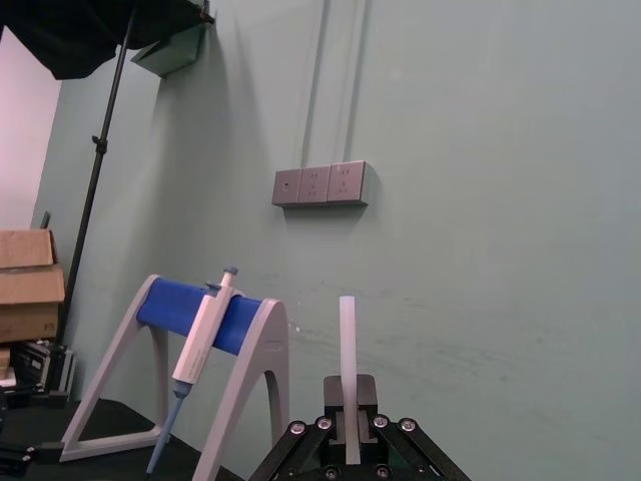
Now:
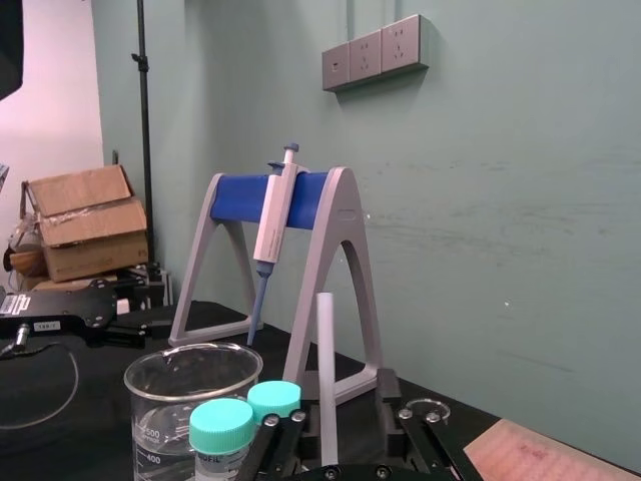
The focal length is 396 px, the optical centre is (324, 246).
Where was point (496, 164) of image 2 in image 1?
[417, 301]
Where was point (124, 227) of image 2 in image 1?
[36, 297]
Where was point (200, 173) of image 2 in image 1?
[136, 255]
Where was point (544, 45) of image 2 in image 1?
[461, 209]
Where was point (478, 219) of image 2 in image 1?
[398, 350]
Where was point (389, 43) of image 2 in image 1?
[336, 178]
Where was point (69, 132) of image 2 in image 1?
[1, 186]
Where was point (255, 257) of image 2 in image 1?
[175, 375]
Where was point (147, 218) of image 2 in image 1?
[66, 292]
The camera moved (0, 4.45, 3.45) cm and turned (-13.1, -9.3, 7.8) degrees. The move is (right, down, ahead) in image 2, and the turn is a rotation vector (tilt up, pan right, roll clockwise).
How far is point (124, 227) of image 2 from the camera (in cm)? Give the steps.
Match in image 1: (36, 297)
Lens distortion: small
Corrected for the turn = (36, 297) rotated by (13.1, 9.3, -7.8) degrees = (130, 236)
Disparity in y = 236 - 227 = 9 px, too small to triangulate
Depth by eye ~ 173.2 cm
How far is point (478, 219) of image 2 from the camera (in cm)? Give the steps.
Match in image 1: (398, 350)
Lens distortion: small
Corrected for the turn = (398, 350) rotated by (13.1, 9.3, -7.8) degrees = (472, 244)
Disparity in y = 244 - 219 = 25 px
Pixels from centre = 244 - 246 = -2 px
Depth = (focal length * move down - pixels from centre * move ahead) / disparity = (396 * 4.45 - (-2) * 3.45) / 25 = (1762.2 - (-6.9)) / 25 = 1769.1 / 25 = 70.8 cm
